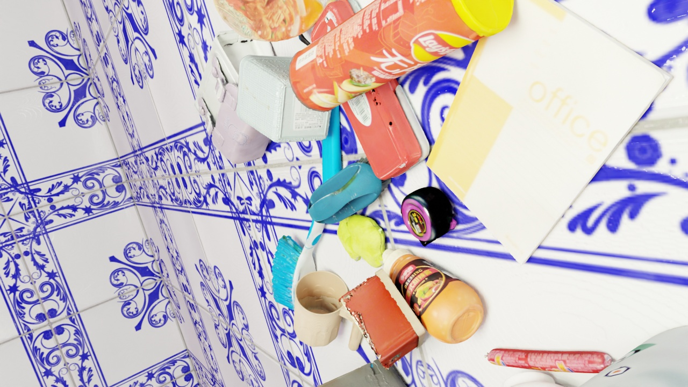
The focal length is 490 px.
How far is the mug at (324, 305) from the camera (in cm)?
80.1
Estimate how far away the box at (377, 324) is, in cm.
59.6
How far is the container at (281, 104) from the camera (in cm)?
63.7
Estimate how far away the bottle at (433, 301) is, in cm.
56.7
